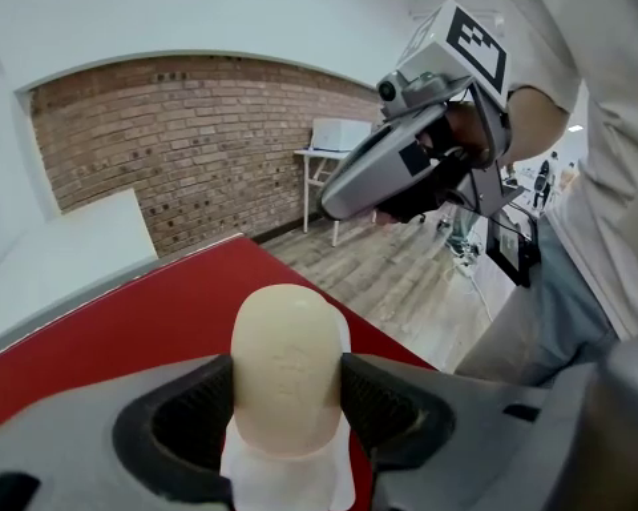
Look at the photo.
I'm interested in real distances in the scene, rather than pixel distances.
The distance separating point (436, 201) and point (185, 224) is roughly 57.6 inches.
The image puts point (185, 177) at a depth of 42.5 inches.
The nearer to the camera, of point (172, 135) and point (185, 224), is point (172, 135).
